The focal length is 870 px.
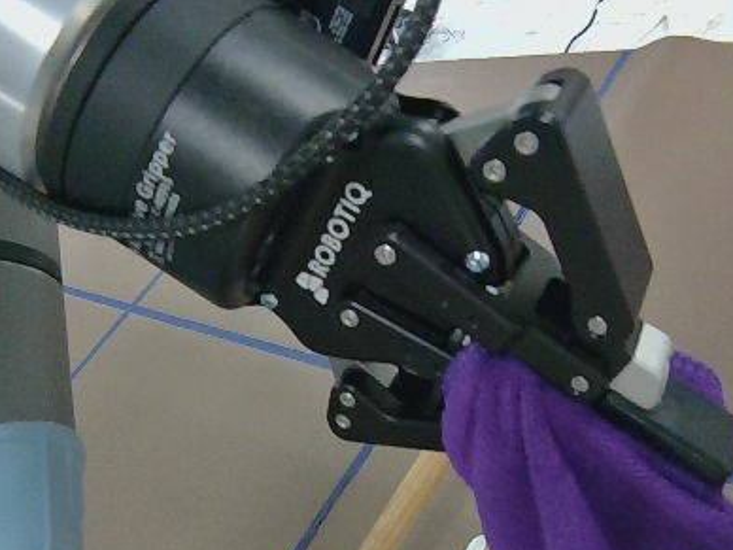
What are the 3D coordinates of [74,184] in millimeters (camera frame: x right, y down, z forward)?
(-65, -20, 197)

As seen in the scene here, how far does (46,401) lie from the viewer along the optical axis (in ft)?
0.84

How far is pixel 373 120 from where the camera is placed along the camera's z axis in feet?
0.59

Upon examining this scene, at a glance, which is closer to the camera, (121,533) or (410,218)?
(410,218)

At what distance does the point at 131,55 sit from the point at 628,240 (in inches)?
4.43

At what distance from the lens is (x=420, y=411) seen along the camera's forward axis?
0.756 feet

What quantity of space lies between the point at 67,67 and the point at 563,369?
0.12 metres

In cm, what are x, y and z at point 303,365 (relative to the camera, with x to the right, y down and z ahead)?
(-5.4, 7.7, 74.0)

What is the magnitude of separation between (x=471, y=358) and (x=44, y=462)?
0.13 meters

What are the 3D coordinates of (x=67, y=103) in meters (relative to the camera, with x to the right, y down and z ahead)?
(-0.064, -0.037, 0.190)

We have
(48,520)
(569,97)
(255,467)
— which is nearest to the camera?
(569,97)

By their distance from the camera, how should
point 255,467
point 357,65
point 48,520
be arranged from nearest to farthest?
point 357,65 < point 48,520 < point 255,467

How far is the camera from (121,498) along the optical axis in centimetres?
73.5

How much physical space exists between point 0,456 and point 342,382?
0.319 ft

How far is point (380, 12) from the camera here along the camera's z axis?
22.9 centimetres

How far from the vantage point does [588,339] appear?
0.623ft

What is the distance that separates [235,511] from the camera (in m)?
0.66

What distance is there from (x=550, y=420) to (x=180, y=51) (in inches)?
4.44

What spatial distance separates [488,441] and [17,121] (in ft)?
0.41

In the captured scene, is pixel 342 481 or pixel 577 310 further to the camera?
pixel 342 481

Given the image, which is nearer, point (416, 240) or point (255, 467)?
point (416, 240)

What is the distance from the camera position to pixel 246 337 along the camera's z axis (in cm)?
80.6

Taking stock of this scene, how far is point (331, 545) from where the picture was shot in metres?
0.59
